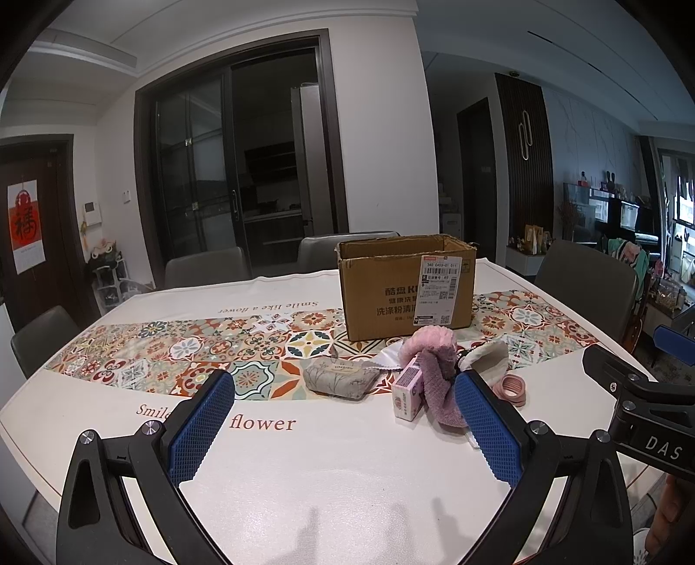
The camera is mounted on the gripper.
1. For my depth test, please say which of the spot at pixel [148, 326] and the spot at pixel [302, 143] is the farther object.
The spot at pixel [302, 143]
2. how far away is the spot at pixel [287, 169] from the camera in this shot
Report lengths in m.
3.35 meters
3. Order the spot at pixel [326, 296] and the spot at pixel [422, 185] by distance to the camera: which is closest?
The spot at pixel [326, 296]
